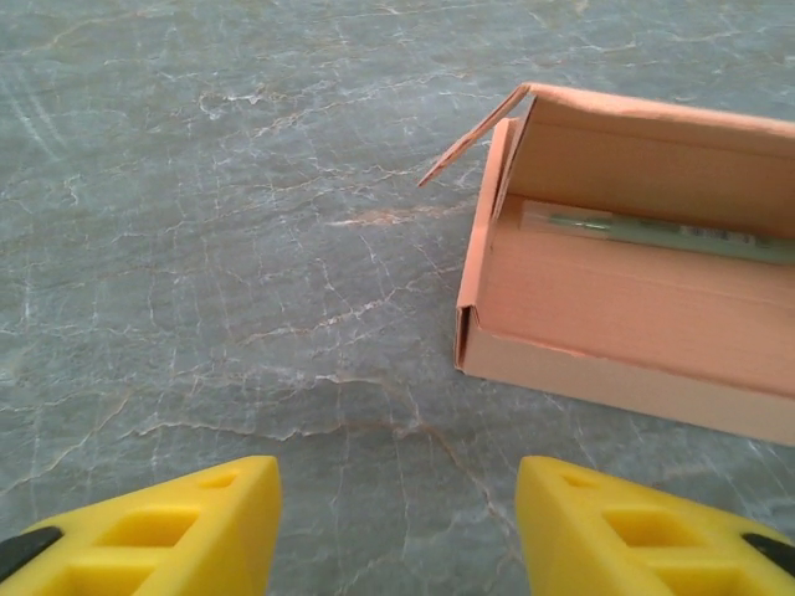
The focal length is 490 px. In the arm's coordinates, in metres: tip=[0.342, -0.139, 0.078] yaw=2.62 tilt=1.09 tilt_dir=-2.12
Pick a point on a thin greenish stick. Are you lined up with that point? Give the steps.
Thin greenish stick: pixel (658, 235)
Spot straight below the gripper: (391, 546)
Gap right in the image ≈ 0.116 m
Gap up in the image ≈ 0.120 m
Image right, in the arm's axes = (cos(yaw), sin(yaw)) = (cos(2.62), sin(2.62)) = (-0.867, 0.498)
Image up, in the arm's axes = (-sin(yaw), cos(yaw)) = (-0.498, -0.867)
Move = gap right × image right + gap up × image up = 0.116 × (-0.867, 0.498) + 0.120 × (-0.498, -0.867) = (-0.160, -0.046) m
New position = tip + move = (0.342, -0.139) + (-0.160, -0.046) = (0.182, -0.185) m
Length of the move = √((-0.160)² + (-0.046)²) = 0.166 m
Lined up (within 0.02 m)? 0.166 ≥ 0.02, so no
